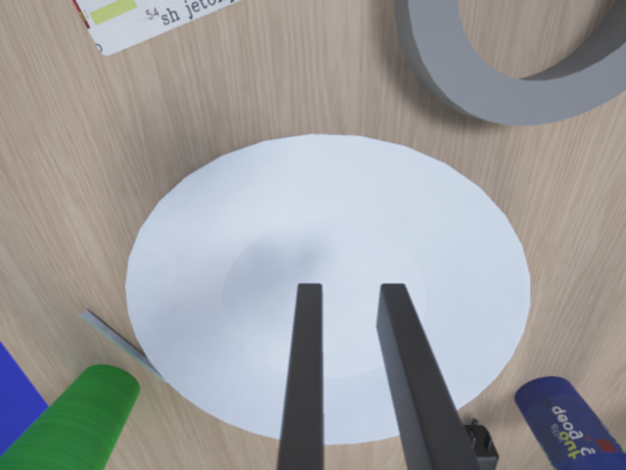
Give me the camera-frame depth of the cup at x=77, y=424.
around 20.0 centimetres

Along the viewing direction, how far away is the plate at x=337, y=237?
around 17.7 centimetres

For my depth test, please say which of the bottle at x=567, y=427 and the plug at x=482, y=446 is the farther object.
the plug

